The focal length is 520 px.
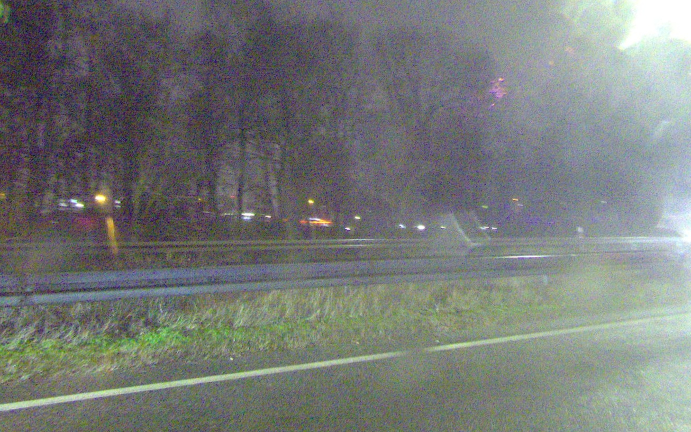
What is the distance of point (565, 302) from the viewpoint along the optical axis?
26.9 feet

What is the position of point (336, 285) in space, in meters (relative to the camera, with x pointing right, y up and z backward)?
(-0.12, -0.93, -7.27)

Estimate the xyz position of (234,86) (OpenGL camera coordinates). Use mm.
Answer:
(-4953, 5549, -22917)

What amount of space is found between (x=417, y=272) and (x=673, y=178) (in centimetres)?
3435

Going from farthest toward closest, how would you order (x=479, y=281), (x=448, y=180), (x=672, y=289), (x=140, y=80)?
(x=448, y=180), (x=140, y=80), (x=672, y=289), (x=479, y=281)

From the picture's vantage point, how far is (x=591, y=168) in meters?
54.3

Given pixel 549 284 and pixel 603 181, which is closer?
pixel 549 284

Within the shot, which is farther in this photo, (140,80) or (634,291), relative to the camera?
(140,80)

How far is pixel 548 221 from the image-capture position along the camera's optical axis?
50999 mm

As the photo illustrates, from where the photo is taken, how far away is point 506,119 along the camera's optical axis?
134ft

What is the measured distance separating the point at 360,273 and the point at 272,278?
126 centimetres

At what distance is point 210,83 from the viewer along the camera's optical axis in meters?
22.0

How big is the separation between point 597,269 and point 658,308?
2.44 m

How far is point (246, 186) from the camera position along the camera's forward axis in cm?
3036

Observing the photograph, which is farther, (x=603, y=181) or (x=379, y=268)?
(x=603, y=181)

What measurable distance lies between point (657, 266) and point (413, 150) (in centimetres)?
1317

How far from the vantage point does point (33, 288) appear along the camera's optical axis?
5.06 meters

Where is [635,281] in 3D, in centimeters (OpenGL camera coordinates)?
(538, -116, -981)

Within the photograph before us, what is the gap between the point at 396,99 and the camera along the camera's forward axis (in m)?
21.6

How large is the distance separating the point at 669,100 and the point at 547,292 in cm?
5732

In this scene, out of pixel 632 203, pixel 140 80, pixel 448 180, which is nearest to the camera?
pixel 140 80

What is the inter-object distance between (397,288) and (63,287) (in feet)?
14.2

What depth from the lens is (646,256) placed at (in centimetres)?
1017
